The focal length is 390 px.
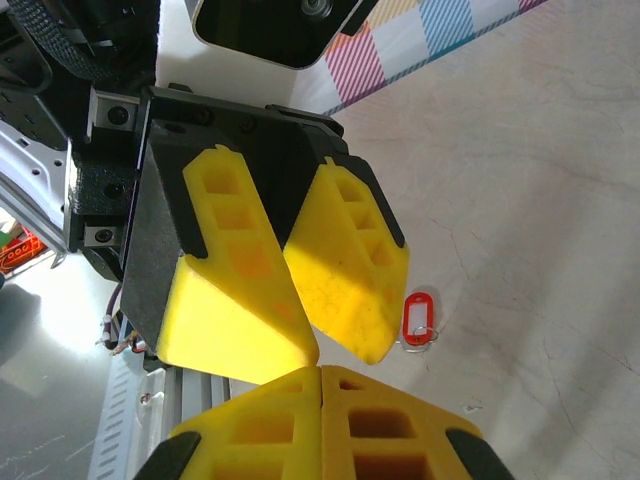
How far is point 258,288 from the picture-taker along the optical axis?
9.0cm

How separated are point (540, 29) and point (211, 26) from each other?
63.1 cm

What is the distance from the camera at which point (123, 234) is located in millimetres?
137

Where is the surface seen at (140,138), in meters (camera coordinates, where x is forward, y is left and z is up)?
(0.118, 0.053, 0.031)

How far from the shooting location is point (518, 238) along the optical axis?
321 mm

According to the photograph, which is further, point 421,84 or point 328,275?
point 421,84

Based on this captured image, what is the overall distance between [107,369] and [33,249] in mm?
478

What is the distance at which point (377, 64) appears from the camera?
0.68 meters

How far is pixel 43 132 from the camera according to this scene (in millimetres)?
205

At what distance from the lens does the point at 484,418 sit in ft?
0.78

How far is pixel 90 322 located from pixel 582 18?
77.5 cm

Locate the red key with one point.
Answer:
(420, 317)

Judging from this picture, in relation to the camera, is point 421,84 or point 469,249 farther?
point 421,84

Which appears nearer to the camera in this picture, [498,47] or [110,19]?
[110,19]

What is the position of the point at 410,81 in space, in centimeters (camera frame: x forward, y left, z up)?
(62.0, -15.1, 25.3)

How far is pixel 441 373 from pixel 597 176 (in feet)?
0.73

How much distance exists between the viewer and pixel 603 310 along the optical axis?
0.25m

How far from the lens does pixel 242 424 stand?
0.07 m
